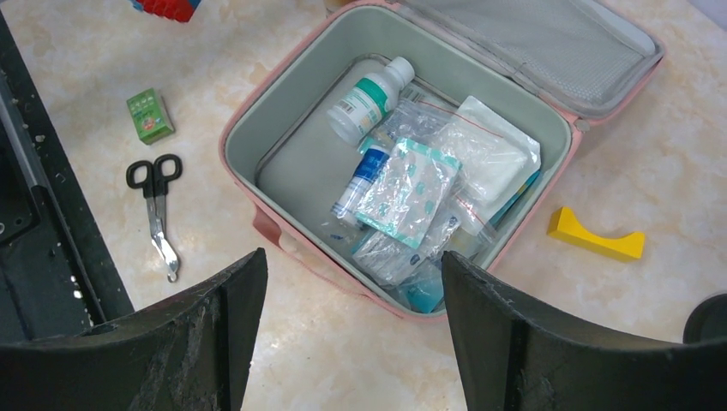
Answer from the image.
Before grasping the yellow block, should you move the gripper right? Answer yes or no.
Yes
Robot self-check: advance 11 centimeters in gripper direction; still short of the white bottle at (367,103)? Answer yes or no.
Yes
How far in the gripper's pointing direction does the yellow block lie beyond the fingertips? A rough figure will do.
10 centimeters
